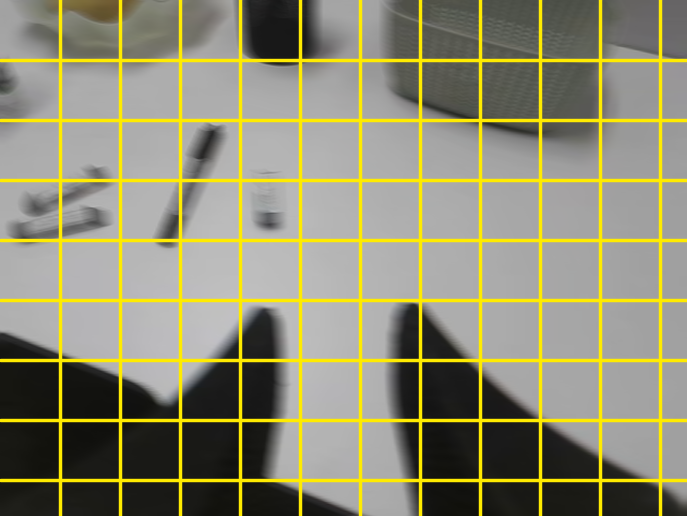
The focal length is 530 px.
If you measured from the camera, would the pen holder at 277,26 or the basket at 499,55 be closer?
The basket is nearer.
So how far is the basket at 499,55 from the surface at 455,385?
I get 41.3 cm.
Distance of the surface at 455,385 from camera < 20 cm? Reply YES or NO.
YES.
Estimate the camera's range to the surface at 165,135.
Approximately 47.5 cm.
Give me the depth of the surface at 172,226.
About 40.5 cm.
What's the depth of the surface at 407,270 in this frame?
It's about 39.6 cm away.
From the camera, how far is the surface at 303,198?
Roughly 43.6 cm from the viewpoint.
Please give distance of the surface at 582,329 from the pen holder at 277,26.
Best guess: 39.5 cm.
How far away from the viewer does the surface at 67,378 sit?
Approximately 33.6 cm.
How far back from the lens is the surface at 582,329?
37.3 cm.
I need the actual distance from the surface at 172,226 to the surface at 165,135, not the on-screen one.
~11.2 cm
